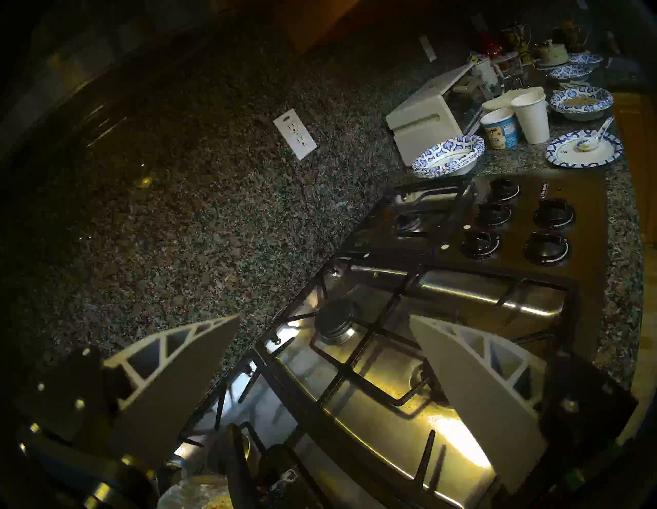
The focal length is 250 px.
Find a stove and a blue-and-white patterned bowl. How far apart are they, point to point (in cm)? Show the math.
Stove: at (500, 255), depth ≈ 35.6 cm
Blue-and-white patterned bowl: at (452, 149), depth ≈ 65.1 cm
Difference in the image plane ≈ 30.1 cm
Depth difference = 65.1 − 35.6 = 29.5 cm
Straight-line distance = √(difference in the image plane² + depth difference²) = √(30.1² + 29.5²) = 42.1 cm
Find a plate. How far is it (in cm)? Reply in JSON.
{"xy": [560, 152], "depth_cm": 42.9}
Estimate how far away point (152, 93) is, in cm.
41.7
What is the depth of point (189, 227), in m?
0.487
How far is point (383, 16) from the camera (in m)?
0.621
